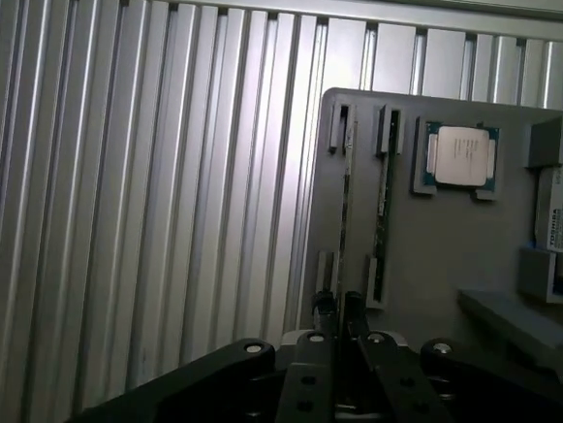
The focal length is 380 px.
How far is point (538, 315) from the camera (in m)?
0.21
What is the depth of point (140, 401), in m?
0.08
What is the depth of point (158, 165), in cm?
30.0
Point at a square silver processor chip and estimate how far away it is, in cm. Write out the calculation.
Location: (460, 151)
Opposite edges: (428, 154), (494, 158)
Size in pixels = √((494 - 428)² + (158 - 154)²) = 66 px
Physical size ≈ 4.8 cm
Depth = focal length × physical size / size in pixels = 380 × 4.8 / 66 = 27.6 cm
